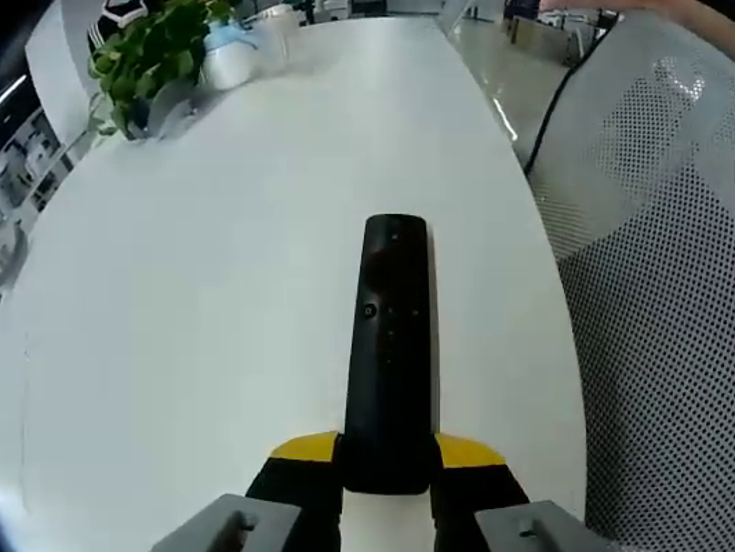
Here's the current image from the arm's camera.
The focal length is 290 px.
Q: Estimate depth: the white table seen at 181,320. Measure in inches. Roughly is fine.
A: Its depth is about 7 inches.
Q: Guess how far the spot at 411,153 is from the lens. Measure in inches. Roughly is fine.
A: About 9 inches from the camera.
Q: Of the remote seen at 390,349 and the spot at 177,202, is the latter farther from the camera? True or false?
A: True.
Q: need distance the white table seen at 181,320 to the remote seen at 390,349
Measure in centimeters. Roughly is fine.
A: roughly 15 centimeters
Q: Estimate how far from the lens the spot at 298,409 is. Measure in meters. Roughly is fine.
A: Estimated at 0.14 meters.
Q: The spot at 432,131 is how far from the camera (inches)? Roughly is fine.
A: About 10 inches from the camera.
